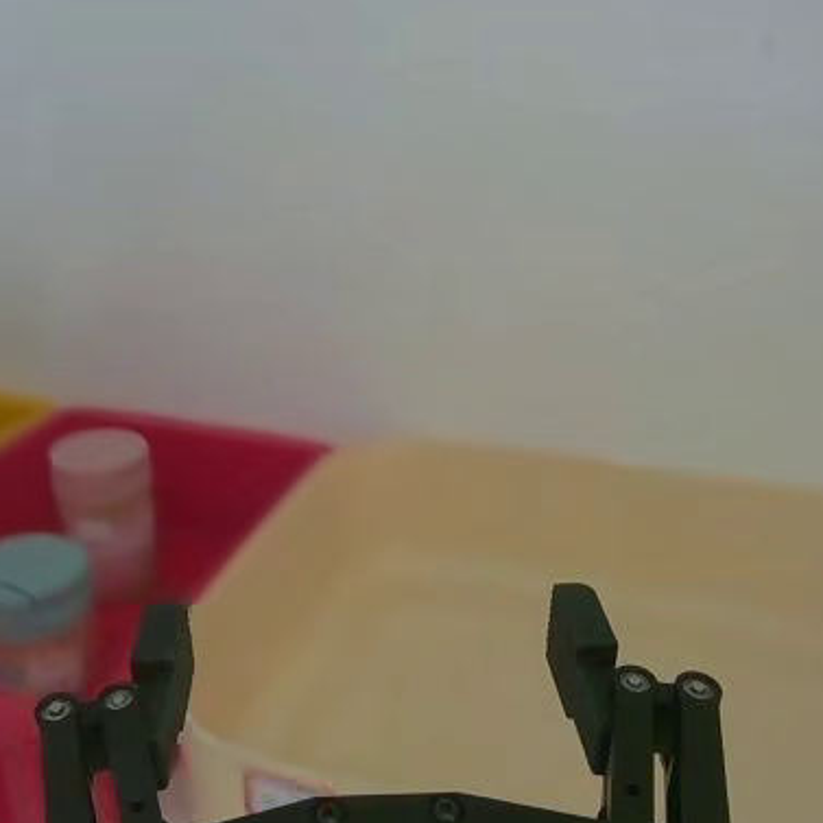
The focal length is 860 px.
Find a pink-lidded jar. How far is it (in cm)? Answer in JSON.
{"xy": [101, 468], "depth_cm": 41.7}
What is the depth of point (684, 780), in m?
0.13
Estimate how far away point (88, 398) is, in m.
0.53
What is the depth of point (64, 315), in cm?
51.7
